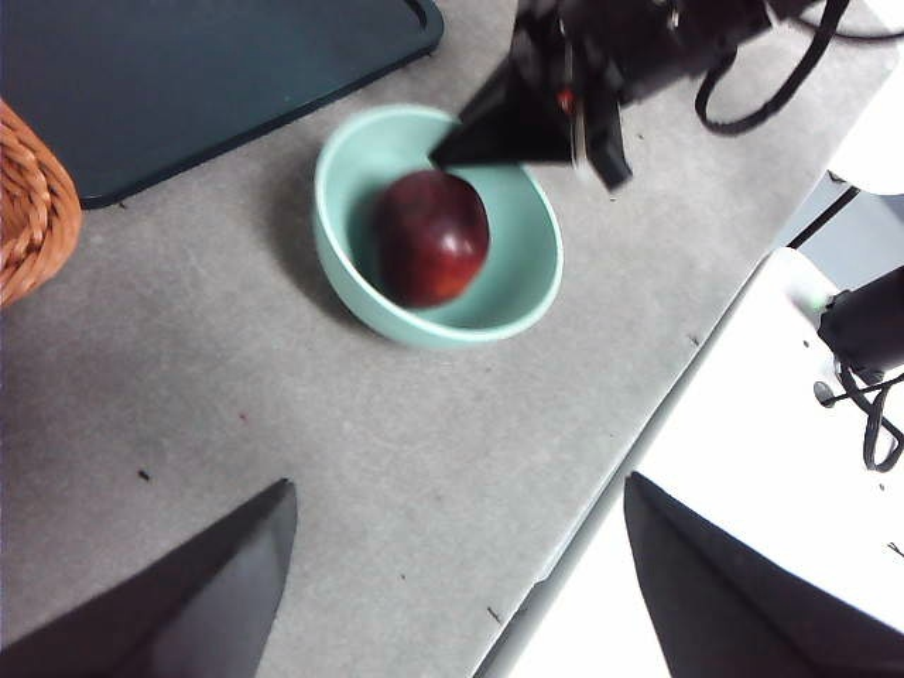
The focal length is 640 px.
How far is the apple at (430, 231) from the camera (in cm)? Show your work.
Actual span ~ 6.1 cm
Endpoints: (425, 170), (437, 303)
Span in the image = sqrt((437 - 425)**2 + (303 - 170)**2) = 134 px
Depth = focal length * actual span / span in the image = 640 * 6.1 / 134 = 29.1 cm
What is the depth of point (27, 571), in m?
0.225
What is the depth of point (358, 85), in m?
0.370
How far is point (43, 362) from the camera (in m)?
0.251
